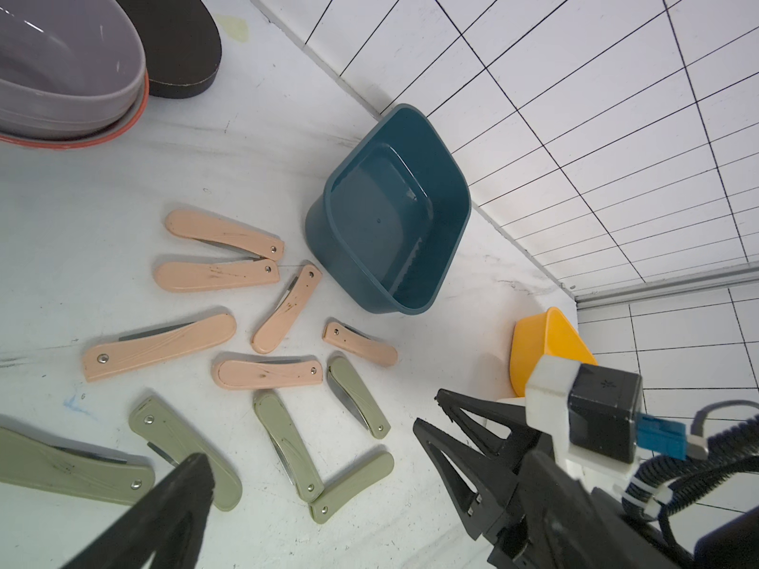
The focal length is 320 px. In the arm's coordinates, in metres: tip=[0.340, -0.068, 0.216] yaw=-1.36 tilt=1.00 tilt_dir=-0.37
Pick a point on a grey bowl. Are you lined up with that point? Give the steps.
Grey bowl: at (37, 68)
Where the gripper would land if lowered straight down: (189, 426)
Error right in the picture ≈ -0.125 m
Error up in the picture ≈ 0.208 m
Picture right, in the arm's axes = (cos(yaw), sin(yaw)) = (cos(-1.36), sin(-1.36)) = (0.209, -0.978)
Picture up, in the arm's axes = (-sin(yaw), cos(yaw)) = (0.978, 0.209)
Move = error right * picture right + error up * picture up = -0.125 * (0.209, -0.978) + 0.208 * (0.978, 0.209) = (0.177, 0.166) m
Goal = tip + move = (0.340, -0.068) + (0.177, 0.166) = (0.517, 0.098) m
Distance to move = sqrt(0.177^2 + 0.166^2) = 0.243 m
Lined up (within 0.02 m)? 0.243 >= 0.02, so no
